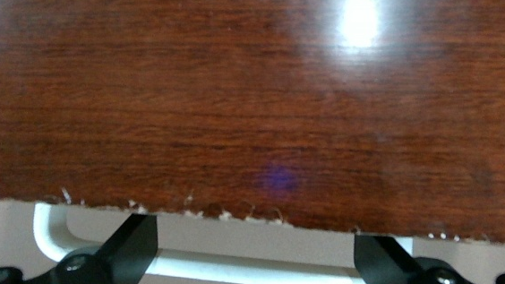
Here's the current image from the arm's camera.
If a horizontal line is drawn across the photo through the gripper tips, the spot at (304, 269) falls below it.
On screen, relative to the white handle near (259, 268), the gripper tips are higher.
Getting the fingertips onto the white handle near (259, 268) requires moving 1mm right, 11mm down and 17mm back.
